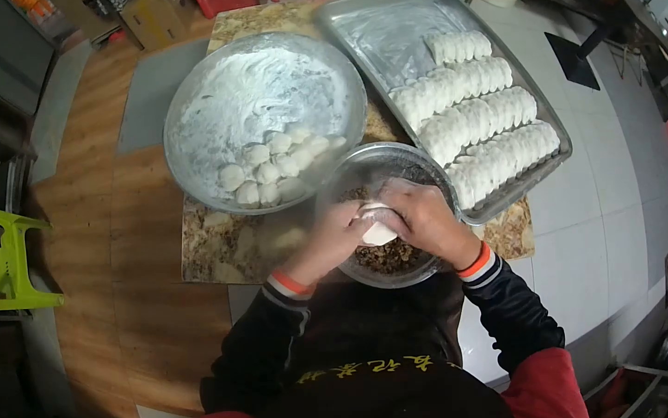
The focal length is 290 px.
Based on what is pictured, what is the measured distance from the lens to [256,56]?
55.8 centimetres

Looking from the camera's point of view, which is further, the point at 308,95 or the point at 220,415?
the point at 308,95

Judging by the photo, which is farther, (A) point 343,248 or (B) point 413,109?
(B) point 413,109

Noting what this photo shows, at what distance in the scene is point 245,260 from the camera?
0.47m

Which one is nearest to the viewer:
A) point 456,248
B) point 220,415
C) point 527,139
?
point 220,415

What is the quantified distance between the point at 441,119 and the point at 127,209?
1.18 metres

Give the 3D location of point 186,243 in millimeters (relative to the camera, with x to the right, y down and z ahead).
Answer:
(-273, 65, 473)

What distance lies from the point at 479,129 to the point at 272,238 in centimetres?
44.9

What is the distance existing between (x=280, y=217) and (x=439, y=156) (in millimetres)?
303

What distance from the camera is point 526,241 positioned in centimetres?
47.4

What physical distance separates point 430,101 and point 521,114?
23.2 cm

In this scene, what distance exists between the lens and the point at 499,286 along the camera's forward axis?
320 millimetres

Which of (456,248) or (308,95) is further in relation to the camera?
(308,95)

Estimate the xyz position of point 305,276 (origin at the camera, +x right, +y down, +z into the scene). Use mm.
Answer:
(-33, 80, 328)

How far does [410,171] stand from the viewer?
1.566 ft

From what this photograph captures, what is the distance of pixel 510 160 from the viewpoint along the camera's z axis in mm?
478

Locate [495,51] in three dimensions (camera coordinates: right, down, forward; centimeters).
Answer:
(41.1, -38.9, 54.7)

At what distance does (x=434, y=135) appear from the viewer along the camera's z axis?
1.588 ft

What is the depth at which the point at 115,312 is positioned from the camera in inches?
35.35

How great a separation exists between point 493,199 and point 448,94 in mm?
229

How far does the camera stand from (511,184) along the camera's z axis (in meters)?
0.48

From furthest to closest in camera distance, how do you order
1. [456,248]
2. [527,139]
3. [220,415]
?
[527,139] > [456,248] > [220,415]

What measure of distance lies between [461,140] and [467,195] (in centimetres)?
11.0
